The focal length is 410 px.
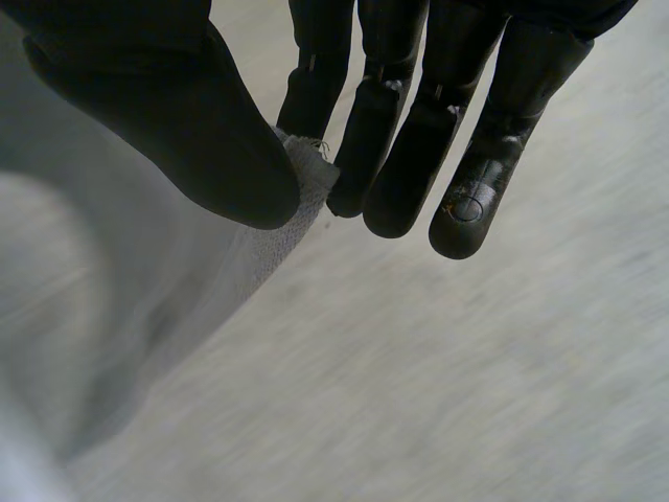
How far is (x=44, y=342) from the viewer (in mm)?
557

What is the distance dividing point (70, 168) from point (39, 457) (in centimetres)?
39.8

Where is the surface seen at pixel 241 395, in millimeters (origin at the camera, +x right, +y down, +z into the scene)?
(-120, 201, 556)

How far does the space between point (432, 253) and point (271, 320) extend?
0.835 feet

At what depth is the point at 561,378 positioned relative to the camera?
58.4cm

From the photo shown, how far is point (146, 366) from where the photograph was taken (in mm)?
558

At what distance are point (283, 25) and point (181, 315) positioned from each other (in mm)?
491

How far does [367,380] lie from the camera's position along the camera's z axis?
570 millimetres

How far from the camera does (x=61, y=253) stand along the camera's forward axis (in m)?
0.58

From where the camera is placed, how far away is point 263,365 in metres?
0.57

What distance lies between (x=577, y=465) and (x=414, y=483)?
0.23m

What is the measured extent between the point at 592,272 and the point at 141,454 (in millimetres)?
690

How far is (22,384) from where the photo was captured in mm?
545

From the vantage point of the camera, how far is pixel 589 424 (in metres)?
0.57

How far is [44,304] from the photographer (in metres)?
0.57

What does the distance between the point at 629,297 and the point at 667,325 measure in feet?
0.22

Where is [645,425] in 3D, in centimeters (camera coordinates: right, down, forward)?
(44.3, 25.0, 57.5)

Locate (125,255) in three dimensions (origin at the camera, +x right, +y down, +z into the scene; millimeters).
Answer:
(-294, 12, 589)
